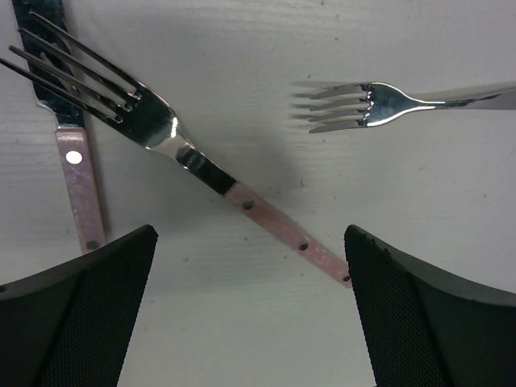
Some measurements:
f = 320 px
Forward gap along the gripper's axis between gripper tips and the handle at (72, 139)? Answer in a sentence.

To be level with the handle at (72, 139), the gripper must still advance 29 millimetres.

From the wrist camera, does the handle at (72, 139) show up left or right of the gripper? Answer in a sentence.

Relative to my fingers, the handle at (72, 139) is on my left.

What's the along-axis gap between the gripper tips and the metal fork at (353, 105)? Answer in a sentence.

The gripper's remaining advance to be level with the metal fork at (353, 105) is 62 millimetres.

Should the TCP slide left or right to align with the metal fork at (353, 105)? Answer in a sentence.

Measured against the claw, the metal fork at (353, 105) lies right.

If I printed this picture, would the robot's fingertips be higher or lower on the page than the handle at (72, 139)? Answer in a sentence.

In the picture, the robot's fingertips appear lower than the handle at (72, 139).

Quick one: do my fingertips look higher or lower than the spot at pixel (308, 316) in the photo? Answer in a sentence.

The fingertips are higher in the photo.

